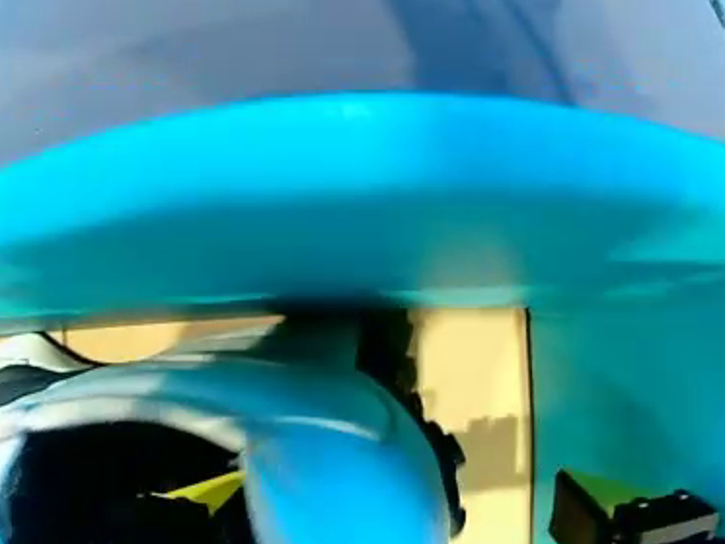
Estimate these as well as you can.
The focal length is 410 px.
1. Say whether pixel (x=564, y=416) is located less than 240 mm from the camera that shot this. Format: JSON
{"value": true}
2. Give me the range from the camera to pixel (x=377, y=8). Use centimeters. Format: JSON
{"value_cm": 18.5}
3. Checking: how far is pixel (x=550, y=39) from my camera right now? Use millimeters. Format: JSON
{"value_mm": 185}
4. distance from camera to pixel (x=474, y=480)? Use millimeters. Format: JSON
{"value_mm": 153}
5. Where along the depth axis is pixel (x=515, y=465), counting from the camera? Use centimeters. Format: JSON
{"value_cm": 15.3}
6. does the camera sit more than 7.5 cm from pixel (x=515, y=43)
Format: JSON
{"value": true}
